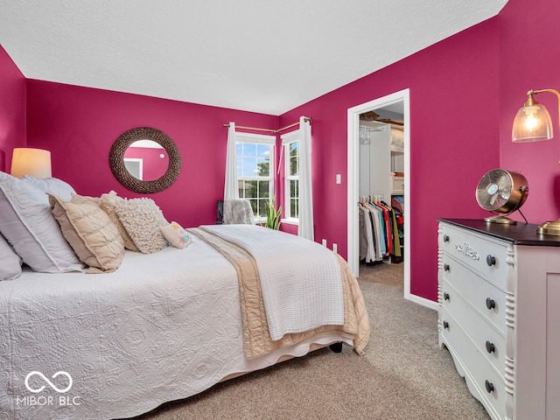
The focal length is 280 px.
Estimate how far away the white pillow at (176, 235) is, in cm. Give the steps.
Edges: (166, 224), (186, 247)
Physical span ≈ 21.0 cm
Span in the image = √((186 − 166)² + (247 − 224)²) = 30 px
Depth = focal length × physical span ÷ span in the image = 280 × 21.0 ÷ 30 = 196.0 cm
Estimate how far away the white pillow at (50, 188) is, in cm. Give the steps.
Edges: (25, 175), (73, 194)
Physical span ≈ 37.1 cm
Span in the image = √((73 − 25)² + (194 − 175)²) = 52 px
Depth = focal length × physical span ÷ span in the image = 280 × 37.1 ÷ 52 = 199.8 cm
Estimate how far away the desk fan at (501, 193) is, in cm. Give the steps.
Edges: (501, 168), (501, 223)
Physical span ≈ 30.7 cm
Span in the image = 223 − 168 = 55 px
Depth = focal length × physical span ÷ span in the image = 280 × 30.7 ÷ 55 = 156.3 cm
